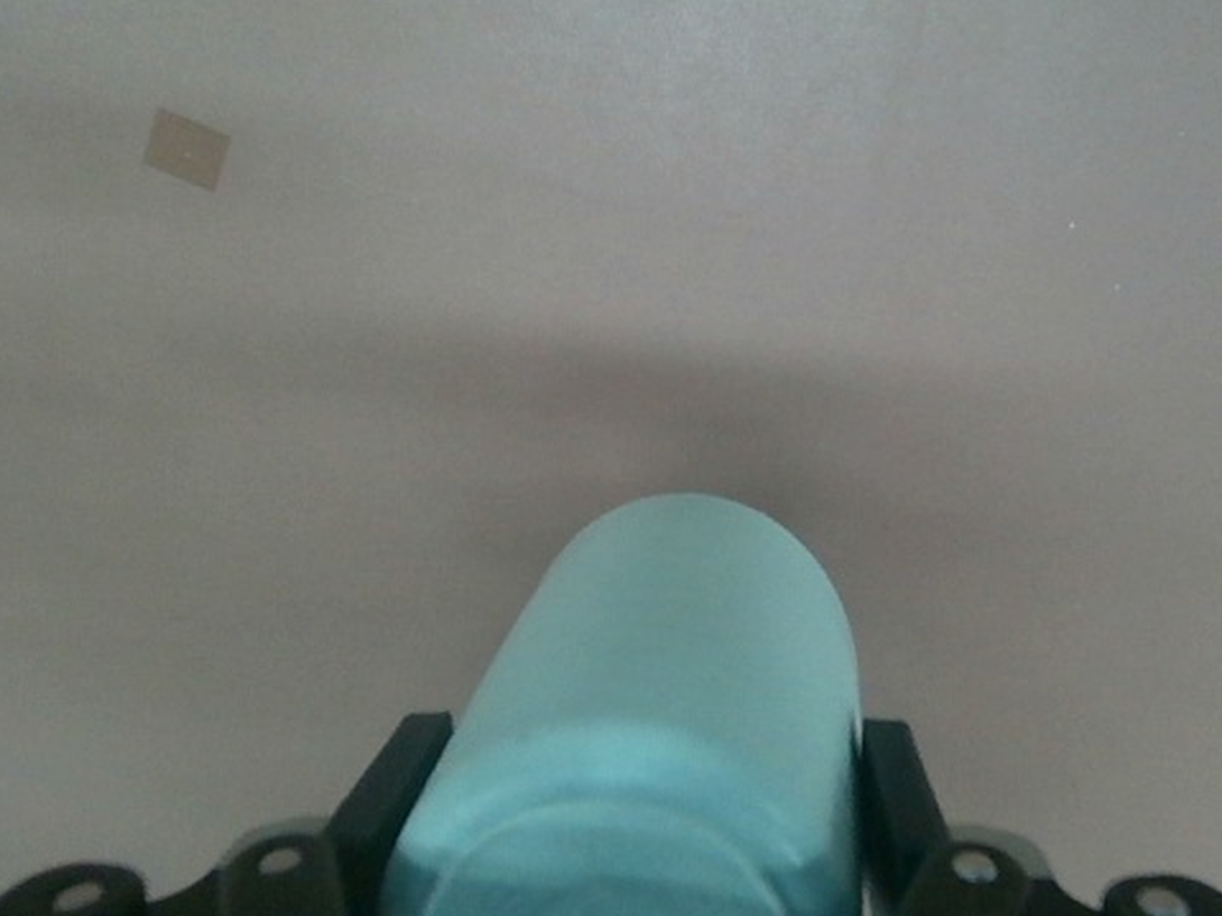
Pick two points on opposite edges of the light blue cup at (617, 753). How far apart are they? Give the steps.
Actual span ≈ 5.6 cm
Endpoints: (445, 753), (853, 753)
Apparent span = 853 - 445 = 408 px
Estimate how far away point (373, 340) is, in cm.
40.8
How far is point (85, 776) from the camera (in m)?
0.453
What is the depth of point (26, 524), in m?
0.425
